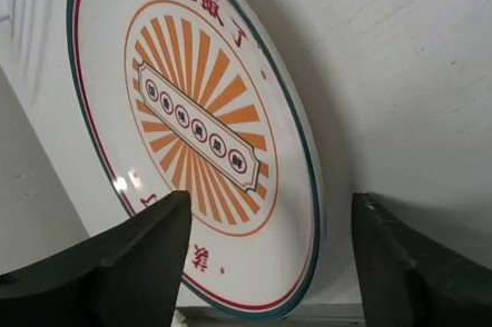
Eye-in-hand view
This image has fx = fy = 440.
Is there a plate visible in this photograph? Yes, there is.
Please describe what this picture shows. A white plate with an orange sunburst design, red characters and a dark green rim rests on a pale surface, with two black gripper fingers in the foreground.
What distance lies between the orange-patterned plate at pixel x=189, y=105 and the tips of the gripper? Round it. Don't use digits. Seven centimetres.
